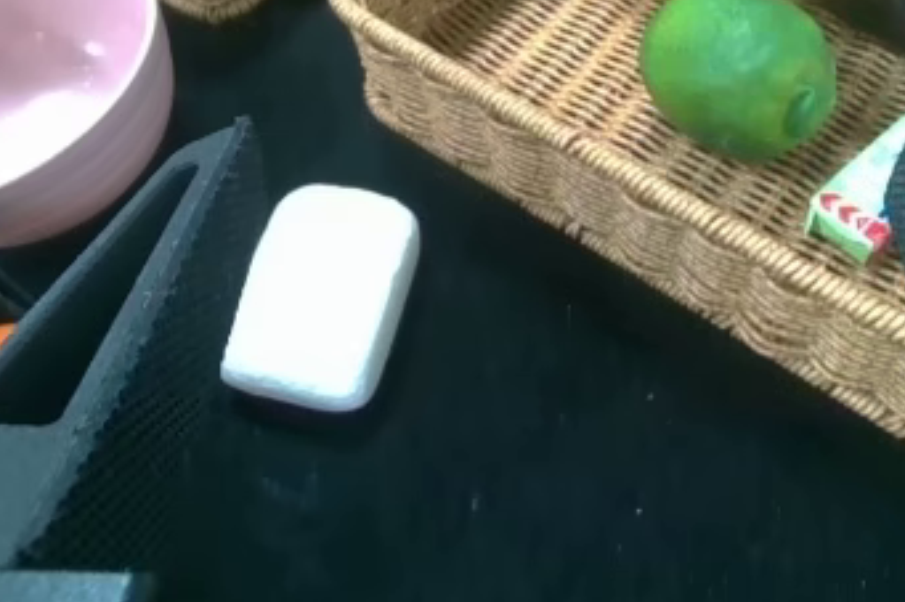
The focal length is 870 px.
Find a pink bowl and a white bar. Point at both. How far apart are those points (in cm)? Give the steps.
Pink bowl: at (27, 72), depth ~ 40.1 cm
White bar: at (322, 295), depth ~ 32.5 cm
Offset across the image ~ 18.2 cm
Depth offset = 40.1 - 32.5 = 7.6 cm
Straight-line distance = sqrt(offset across the image**2 + depth offset**2) = sqrt(18.2**2 + 7.6**2) = 19.7 cm
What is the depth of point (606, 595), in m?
0.280
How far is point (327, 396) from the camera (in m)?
0.310
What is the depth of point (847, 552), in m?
0.282
